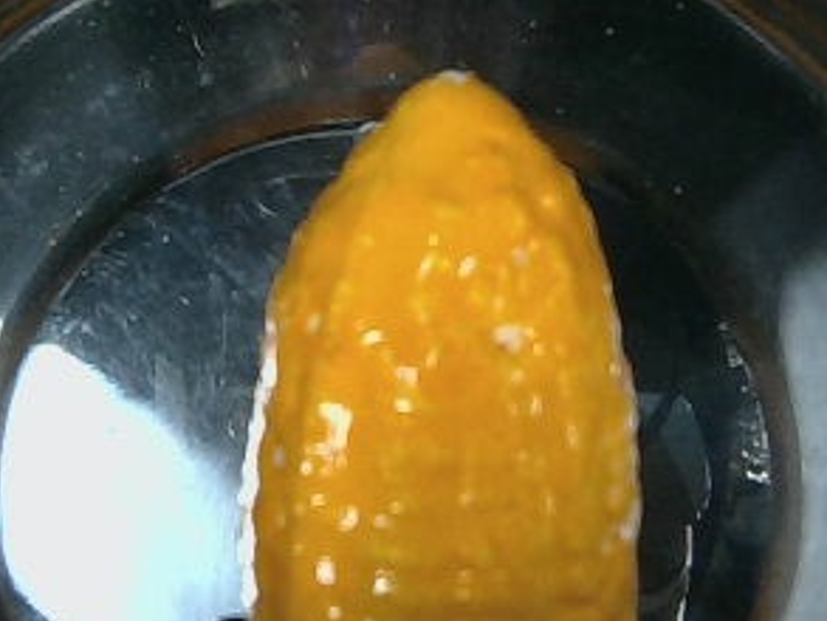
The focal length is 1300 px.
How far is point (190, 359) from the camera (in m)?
0.208
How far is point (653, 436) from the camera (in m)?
0.218
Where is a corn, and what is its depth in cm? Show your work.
Location: (438, 441)
Edge pixels: (249, 486), (636, 486)
Size in the image = 636 - 249 = 387 px
Actual size ≈ 4.1 cm
Depth = focal length * actual size / size in the image = 1300 * 4.1 / 387 = 13.8 cm
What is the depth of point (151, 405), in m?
0.208
